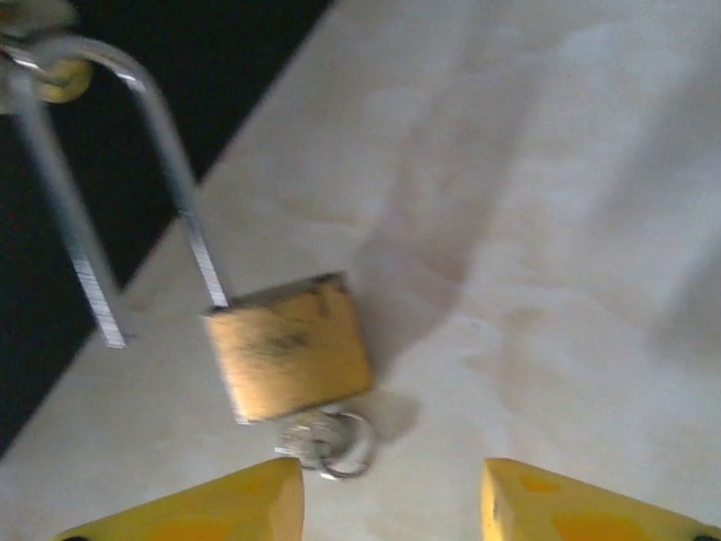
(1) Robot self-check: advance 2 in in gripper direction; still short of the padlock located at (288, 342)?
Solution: No.
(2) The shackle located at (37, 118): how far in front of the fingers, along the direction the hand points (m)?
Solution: 0.020 m.
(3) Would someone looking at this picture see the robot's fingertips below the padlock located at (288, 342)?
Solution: Yes.
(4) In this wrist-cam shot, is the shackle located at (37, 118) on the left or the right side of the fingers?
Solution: Left.
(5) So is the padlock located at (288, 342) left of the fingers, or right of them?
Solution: Left.
